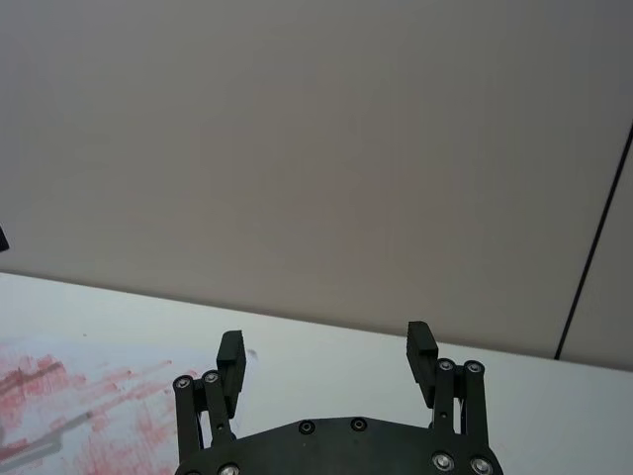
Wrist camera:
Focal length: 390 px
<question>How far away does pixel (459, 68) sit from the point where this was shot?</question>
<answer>~30 centimetres</answer>
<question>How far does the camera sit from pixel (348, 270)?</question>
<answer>~43 centimetres</answer>
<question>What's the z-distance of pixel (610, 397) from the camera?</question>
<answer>~37 centimetres</answer>
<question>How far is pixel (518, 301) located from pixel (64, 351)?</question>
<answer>~48 centimetres</answer>
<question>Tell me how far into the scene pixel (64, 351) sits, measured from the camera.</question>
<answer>~41 centimetres</answer>
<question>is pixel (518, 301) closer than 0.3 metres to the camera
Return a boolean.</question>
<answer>false</answer>
